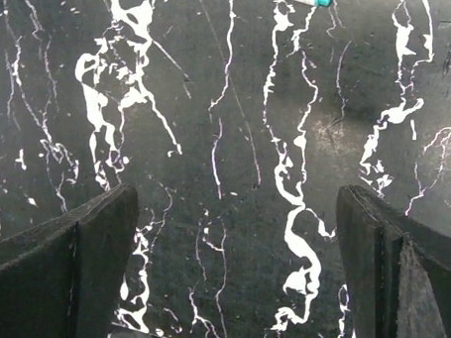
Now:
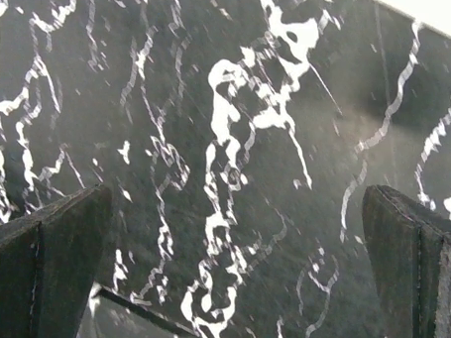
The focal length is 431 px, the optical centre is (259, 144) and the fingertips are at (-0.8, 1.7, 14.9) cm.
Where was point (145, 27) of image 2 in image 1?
[12, 38]
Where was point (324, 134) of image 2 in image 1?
[179, 101]
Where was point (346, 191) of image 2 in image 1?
[212, 151]
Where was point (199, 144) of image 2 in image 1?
[81, 136]
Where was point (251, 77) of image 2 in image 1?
[109, 64]
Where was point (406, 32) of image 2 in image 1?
out of view
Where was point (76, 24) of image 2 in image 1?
out of view
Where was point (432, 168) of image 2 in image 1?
[275, 110]
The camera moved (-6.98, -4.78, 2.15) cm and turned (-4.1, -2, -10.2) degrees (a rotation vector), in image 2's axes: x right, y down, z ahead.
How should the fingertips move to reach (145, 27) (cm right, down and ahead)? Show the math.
Match in image 1: (12, 38)
Lens distortion: small
With the camera's turn undone = (12, 38) rotated by (4.1, 2, 10.2) degrees = (51, -34)
Shift in x = 51 - 145 = -94 px
Pixels from centre = 51 - 259 = -208 px
Depth = (focal length * move right - pixels from centre * move ahead) / shift = (431 * (-6.98) - (-208) * 2.15) / (-94) = (-3008.38 - (-447.2)) / (-94) = -2561.18 / (-94) = 27.2 cm
Right of the camera = (x - centre x) * depth / focal length = (145 - 259) * 27.2 / 431 = -7.2 cm
Down from the camera = (y - centre y) * depth / focal length = (27 - 144) * 27.2 / 431 = -7.4 cm
From the fingertips = (right, down, depth) - fingertips = (-7.2, -7.4, 27.2) - (-0.8, 1.7, 14.9) = (-6.4, -9.1, 12.3) cm
Is that point where the fingertips would close? no
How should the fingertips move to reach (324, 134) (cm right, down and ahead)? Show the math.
Match in image 1: (179, 101)
Lens distortion: small
With the camera's turn undone = (179, 101) rotated by (4.1, 2, 10.2) degrees = (205, 58)
Shift in x = 205 - 324 = -119 px
Pixels from centre = 205 - 259 = -54 px
Depth = (focal length * move right - pixels from centre * move ahead) / shift = (431 * (-6.98) - (-54) * 2.15) / (-119) = (-3008.38 - (-116.1)) / (-119) = -2892.28 / (-119) = 24.3 cm
Right of the camera = (x - centre x) * depth / focal length = (324 - 259) * 24.3 / 431 = 3.7 cm
Down from the camera = (y - centre y) * depth / focal length = (134 - 144) * 24.3 / 431 = -0.6 cm
From the fingertips = (right, down, depth) - fingertips = (3.7, -0.6, 24.3) - (-0.8, 1.7, 14.9) = (4.5, -2.3, 9.4) cm
Is that point where the fingertips would close? no
